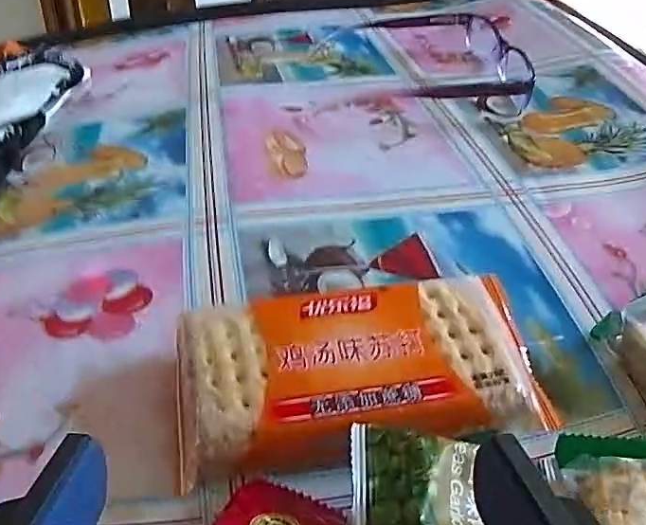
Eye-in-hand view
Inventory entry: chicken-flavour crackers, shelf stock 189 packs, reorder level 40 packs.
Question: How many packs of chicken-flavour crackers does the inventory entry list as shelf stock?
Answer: The shelf stock is listed as 189 packs.

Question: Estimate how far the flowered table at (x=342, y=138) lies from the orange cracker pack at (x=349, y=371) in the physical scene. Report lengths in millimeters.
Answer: 186 mm.

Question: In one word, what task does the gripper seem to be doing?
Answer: Grasping

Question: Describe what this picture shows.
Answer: An orange pack of crackers and several small snack packets lie on a table with a colourful patterned cover, with a pair of glasses farther back and two dark gripper tips at the bottom.

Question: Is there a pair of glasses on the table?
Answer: Yes, a pair of glasses is lying on the table.

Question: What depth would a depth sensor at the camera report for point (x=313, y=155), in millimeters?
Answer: 313 mm.

